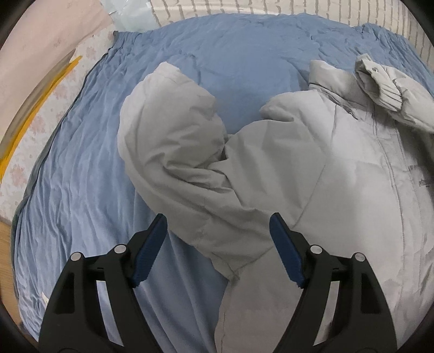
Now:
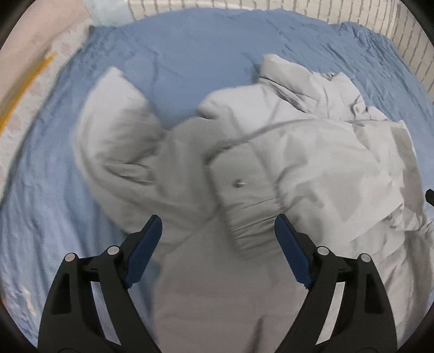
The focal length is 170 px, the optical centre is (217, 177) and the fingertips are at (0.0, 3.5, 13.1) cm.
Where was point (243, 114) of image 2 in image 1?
[315, 118]
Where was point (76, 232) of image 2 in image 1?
[113, 242]
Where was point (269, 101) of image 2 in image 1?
[329, 107]
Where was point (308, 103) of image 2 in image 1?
[359, 110]
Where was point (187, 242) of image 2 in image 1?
[267, 254]
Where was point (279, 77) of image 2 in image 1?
[331, 84]
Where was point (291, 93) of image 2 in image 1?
[343, 100]
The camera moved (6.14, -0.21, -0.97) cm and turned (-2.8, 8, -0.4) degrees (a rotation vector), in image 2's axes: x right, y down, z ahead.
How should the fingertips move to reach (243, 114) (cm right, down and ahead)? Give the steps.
Match in image 1: (315, 118)
Lens distortion: too large to triangulate
Depth by eye: about 19.8 cm
Right of the camera: about 3.3 cm
Down from the camera: about -7.7 cm
Offset = (right, down, depth) - fingertips = (3.3, -7.7, 19.8) - (0.0, 3.5, 13.1) = (3.3, -11.2, 6.7) cm
Would the fingertips close on that exact spot? no
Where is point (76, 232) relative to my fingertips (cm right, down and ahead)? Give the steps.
Match in image 1: (113, 242)
Lens distortion: too large to triangulate
Depth by eye: about 20.7 cm
Right of the camera: about -24.6 cm
Down from the camera: about 9.6 cm
Offset = (right, down, depth) - fingertips = (-24.6, 9.6, 20.7) - (0.0, 3.5, 13.1) = (-24.6, 6.1, 7.6) cm
Would the fingertips close on that exact spot? no
